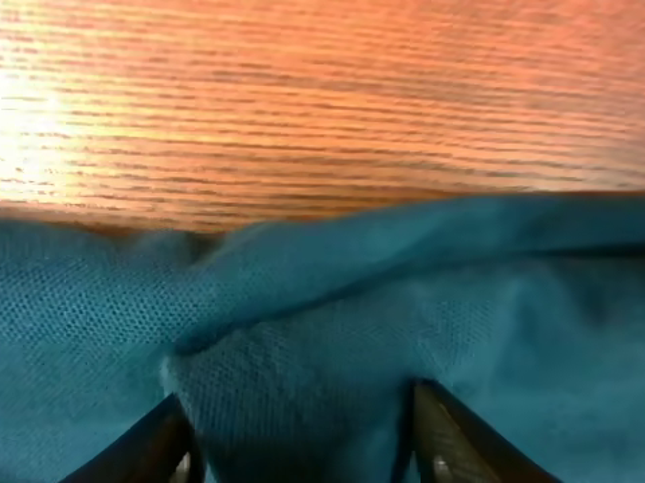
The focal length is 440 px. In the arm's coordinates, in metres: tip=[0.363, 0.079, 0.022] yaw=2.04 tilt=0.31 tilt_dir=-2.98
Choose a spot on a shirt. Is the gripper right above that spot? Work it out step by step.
Shirt: at (296, 376)
Going straight down, the gripper lands at: (319, 400)
Gap right in the picture ≈ -0.005 m
Gap up in the picture ≈ 0.007 m
Picture right, in the arm's axes = (cos(yaw), sin(yaw)) = (cos(2.04), sin(2.04)) = (-0.452, 0.892)
Picture up, in the arm's axes = (-sin(yaw), cos(yaw)) = (-0.892, -0.452)
Move = gap right × picture right + gap up × picture up = -0.005 × (-0.452, 0.892) + 0.007 × (-0.892, -0.452) = (-0.004, -0.008) m
Target = tip + move = (0.363, 0.079) + (-0.004, -0.008) = (0.359, 0.071) m
Length of the move = √((-0.004)² + (-0.008)²) = 0.009 m
Lined up (within 0.02 m)? 0.009 < 0.02, so yes
